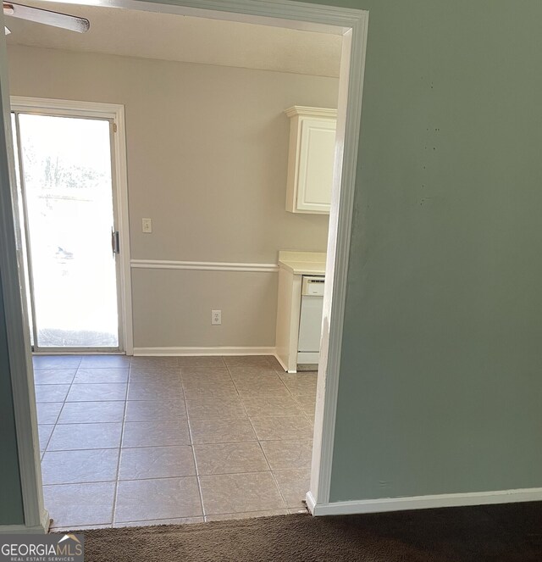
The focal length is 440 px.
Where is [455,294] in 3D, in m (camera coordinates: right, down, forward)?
(0.81, 0.06, 1.92)

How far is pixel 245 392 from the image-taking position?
3254 mm

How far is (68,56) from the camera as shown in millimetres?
3275

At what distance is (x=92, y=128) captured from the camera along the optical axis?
348 centimetres

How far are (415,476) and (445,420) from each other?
311 millimetres

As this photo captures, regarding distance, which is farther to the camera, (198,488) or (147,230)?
(147,230)

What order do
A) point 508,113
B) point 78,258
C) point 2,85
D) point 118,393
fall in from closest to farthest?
point 2,85 → point 508,113 → point 118,393 → point 78,258

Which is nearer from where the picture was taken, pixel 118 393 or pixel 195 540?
pixel 195 540

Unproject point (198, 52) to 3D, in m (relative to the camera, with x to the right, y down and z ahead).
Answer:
(-0.55, -1.74, 3.31)

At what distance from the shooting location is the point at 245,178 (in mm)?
3734

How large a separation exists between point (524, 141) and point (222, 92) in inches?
96.8

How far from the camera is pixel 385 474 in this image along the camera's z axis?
6.73ft

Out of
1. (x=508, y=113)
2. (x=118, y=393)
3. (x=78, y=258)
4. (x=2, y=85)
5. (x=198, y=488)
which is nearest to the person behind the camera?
(x=2, y=85)

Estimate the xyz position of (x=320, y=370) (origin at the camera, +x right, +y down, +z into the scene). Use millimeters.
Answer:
(219, 397, 1932)

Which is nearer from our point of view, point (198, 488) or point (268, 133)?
point (198, 488)

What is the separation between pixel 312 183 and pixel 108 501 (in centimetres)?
269

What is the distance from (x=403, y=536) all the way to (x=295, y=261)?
7.52 ft

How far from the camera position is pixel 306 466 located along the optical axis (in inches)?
94.7

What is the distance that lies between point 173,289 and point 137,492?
6.34 feet

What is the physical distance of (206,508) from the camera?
2.04 metres

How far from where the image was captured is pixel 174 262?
3734 millimetres

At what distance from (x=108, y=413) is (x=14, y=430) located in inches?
46.3

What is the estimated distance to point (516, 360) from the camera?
6.70 ft
